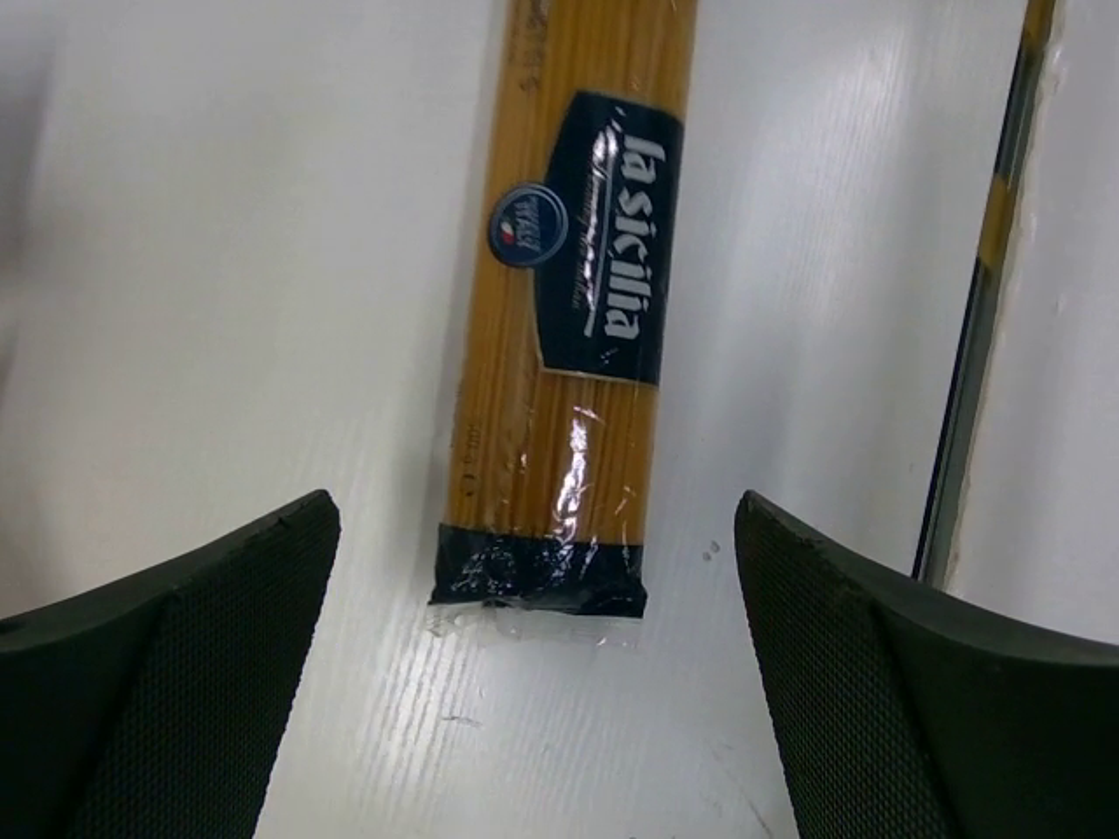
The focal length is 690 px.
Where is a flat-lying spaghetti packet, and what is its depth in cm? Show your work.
Location: (542, 532)
Edge pixels: (472, 294), (665, 310)
Size in pixels = sqrt((665 - 472)**2 + (310 - 294)**2) = 194 px
Physical size ~ 7.2 cm
Depth = focal length * physical size / size in pixels = 690 * 7.2 / 194 = 25.6 cm
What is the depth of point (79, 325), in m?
0.27
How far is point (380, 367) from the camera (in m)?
0.27
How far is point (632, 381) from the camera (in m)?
0.25
